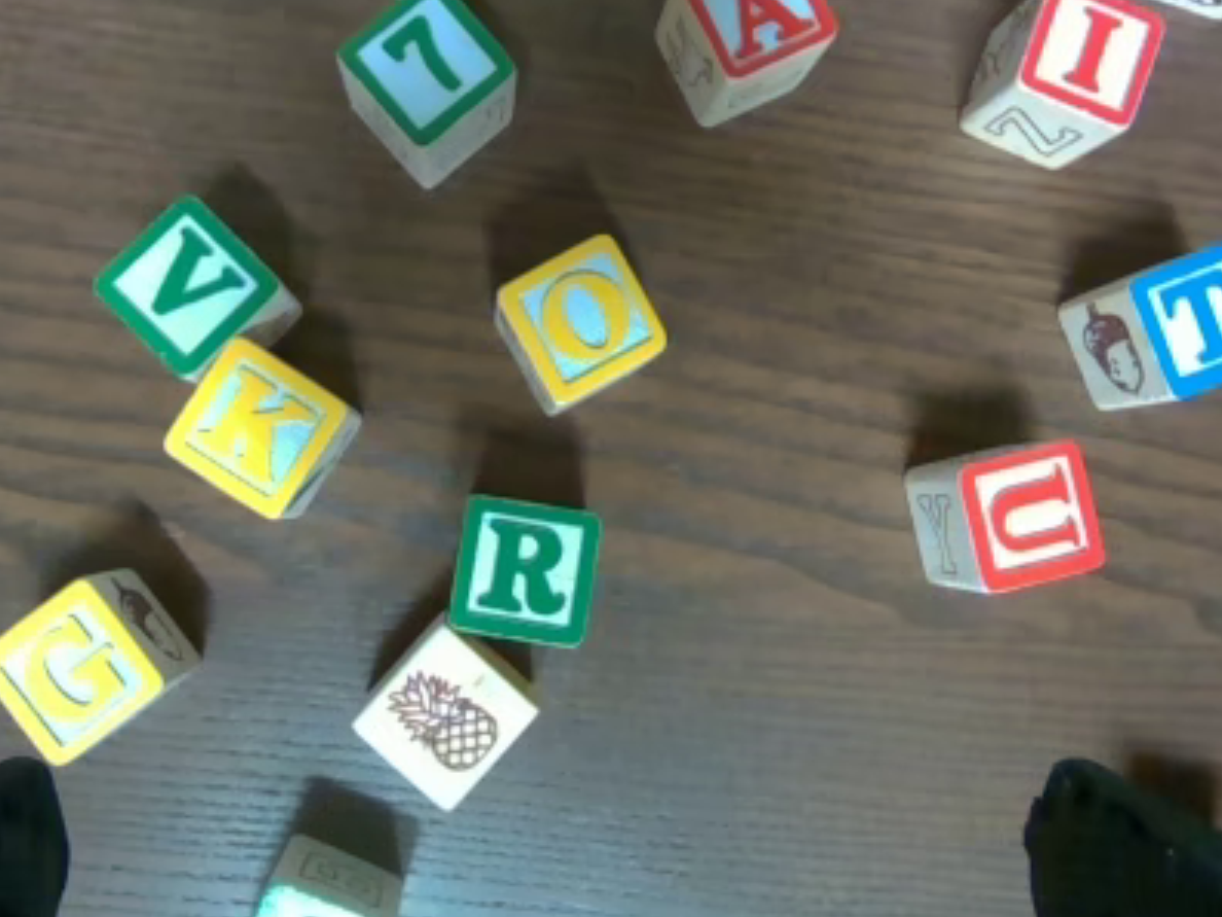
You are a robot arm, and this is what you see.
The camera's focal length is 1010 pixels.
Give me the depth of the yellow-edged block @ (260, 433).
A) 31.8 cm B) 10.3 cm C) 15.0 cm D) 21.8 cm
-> D
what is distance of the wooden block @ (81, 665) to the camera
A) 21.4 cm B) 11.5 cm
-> A
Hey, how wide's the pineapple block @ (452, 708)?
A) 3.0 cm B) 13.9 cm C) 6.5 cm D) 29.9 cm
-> A
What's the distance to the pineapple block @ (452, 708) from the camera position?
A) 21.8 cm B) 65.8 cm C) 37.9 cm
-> A
